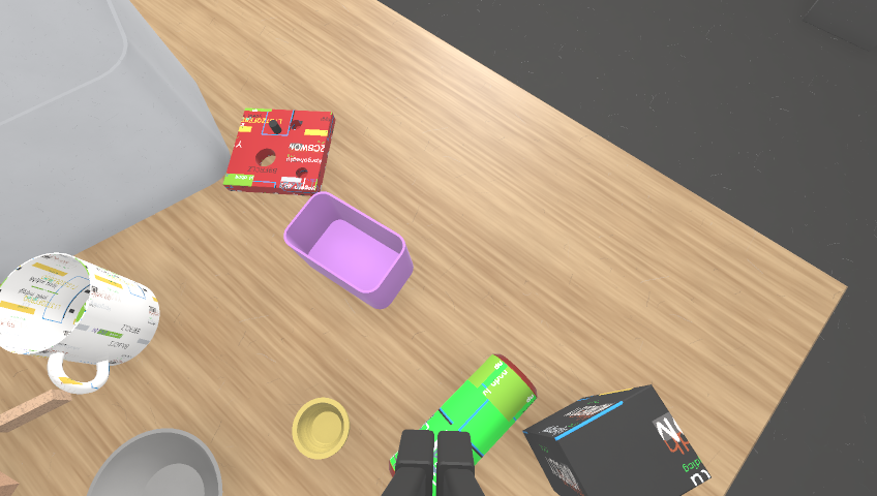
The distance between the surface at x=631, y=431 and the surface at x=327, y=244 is 343 mm.
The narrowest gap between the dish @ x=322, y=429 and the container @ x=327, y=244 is 93 mm.
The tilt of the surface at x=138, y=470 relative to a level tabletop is 41 deg.
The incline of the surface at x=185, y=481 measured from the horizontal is 0 deg.
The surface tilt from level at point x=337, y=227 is 1 deg.
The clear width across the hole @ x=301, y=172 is 14 mm.
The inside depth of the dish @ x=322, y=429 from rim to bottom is 19 mm.
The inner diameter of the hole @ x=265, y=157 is 24 mm.
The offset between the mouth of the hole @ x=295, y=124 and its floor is 12 mm.
